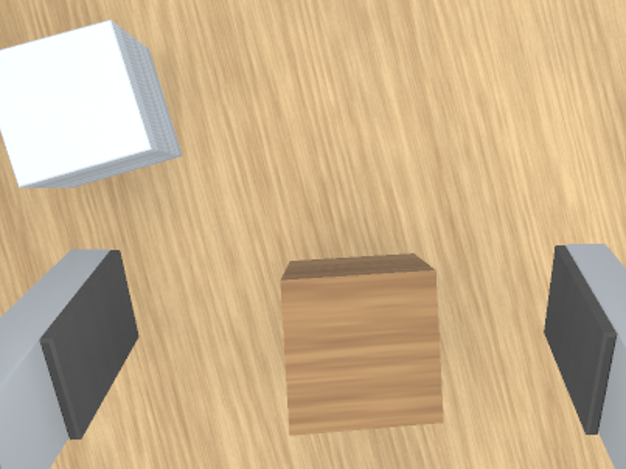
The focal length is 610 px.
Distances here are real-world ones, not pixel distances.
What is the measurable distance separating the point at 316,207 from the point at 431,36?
0.169 feet

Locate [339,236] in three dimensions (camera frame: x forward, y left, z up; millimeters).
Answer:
(152, -7, 0)

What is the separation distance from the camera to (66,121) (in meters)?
0.124

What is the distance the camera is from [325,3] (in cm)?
14.7

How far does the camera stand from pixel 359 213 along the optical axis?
5.96 inches

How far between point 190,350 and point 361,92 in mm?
76

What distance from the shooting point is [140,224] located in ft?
0.501

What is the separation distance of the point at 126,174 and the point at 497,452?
117 mm

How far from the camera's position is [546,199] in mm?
150

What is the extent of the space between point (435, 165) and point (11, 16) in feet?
0.354

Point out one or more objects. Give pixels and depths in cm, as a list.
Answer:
- cube (78, 106): 12.4 cm

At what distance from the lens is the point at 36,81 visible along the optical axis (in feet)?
0.407

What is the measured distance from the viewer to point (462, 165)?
0.491ft

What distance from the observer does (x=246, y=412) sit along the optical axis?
15.6 cm

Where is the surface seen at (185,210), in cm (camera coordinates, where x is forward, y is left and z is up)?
(15.2, 3.1, 0.6)
